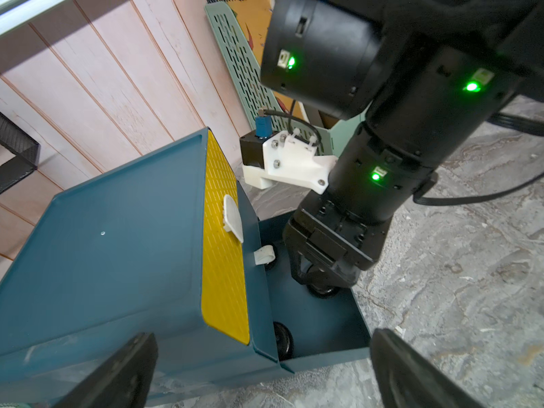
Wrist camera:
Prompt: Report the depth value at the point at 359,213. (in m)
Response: The point at 359,213 lies at roughly 0.162 m from the camera.

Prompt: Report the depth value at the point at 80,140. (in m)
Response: The point at 80,140 lies at roughly 0.386 m from the camera.

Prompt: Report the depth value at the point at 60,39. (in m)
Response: The point at 60,39 lies at roughly 0.330 m from the camera.

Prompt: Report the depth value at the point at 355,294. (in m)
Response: The point at 355,294 lies at roughly 0.307 m from the camera.

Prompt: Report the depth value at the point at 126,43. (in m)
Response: The point at 126,43 lies at roughly 0.382 m from the camera.

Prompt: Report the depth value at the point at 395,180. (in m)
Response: The point at 395,180 lies at roughly 0.138 m from the camera.

